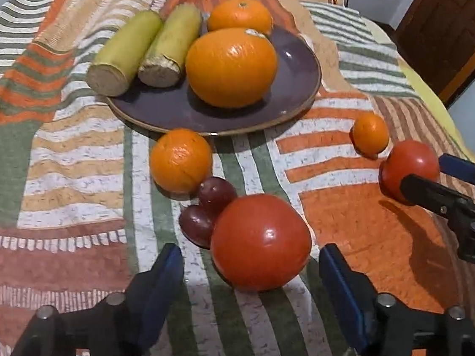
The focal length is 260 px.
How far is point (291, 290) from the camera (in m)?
0.122
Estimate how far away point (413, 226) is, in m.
0.166
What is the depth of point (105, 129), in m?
0.164
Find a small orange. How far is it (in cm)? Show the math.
Location: (181, 158)
Edge pixels: (159, 185), (202, 137)
Size in the image = √((202 − 159)² + (185 − 137)²) = 64 px
Physical size ≈ 3.6 cm
Depth = focal length × physical size ÷ size in the image = 260 × 3.6 ÷ 64 = 14.6 cm
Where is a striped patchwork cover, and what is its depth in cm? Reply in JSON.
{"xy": [38, 203], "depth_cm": 12.8}
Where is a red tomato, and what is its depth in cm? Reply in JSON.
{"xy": [260, 243], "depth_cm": 10.3}
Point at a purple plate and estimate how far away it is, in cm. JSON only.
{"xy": [162, 110], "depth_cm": 17.8}
